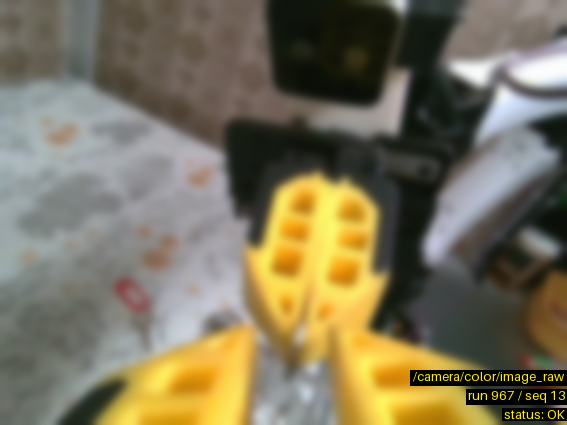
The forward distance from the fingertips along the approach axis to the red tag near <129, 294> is 257 mm.
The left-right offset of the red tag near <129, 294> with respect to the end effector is 190 mm to the left.
